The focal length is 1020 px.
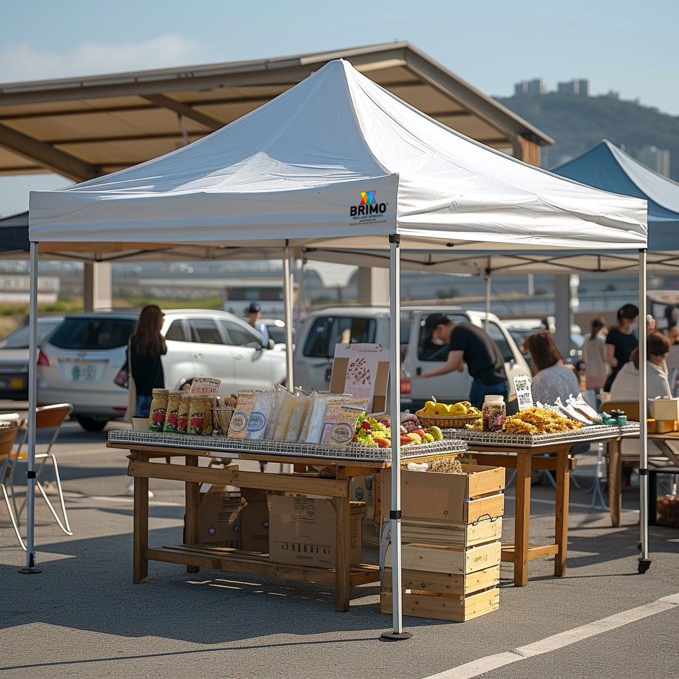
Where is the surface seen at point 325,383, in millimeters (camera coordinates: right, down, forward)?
(-193, 627, 14523)

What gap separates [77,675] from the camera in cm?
500

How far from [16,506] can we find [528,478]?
15.1ft

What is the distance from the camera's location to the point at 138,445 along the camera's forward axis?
273 inches

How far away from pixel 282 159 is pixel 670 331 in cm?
901

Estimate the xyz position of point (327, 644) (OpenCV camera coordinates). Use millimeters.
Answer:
(-63, 1647, 5508)

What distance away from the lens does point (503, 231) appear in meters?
6.33

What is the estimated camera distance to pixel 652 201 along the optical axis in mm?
11180

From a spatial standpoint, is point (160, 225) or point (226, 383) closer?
point (160, 225)

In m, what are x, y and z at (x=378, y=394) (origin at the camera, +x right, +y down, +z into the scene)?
(0.29, 0.41, 7.60)

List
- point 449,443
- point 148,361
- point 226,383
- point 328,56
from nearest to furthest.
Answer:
point 449,443 → point 148,361 → point 328,56 → point 226,383

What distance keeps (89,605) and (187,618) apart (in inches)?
27.8

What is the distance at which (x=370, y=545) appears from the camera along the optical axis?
25.7 ft

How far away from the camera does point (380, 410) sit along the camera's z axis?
7.62 metres

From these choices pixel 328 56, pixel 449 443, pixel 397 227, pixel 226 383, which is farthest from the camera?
pixel 226 383

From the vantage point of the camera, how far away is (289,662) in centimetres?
519

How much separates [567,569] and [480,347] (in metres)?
2.85

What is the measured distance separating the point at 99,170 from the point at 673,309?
34.8 feet

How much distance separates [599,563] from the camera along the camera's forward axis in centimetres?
765

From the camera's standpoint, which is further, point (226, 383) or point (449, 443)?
point (226, 383)

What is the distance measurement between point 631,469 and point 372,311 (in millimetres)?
4907

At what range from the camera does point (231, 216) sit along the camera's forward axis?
6.22 metres
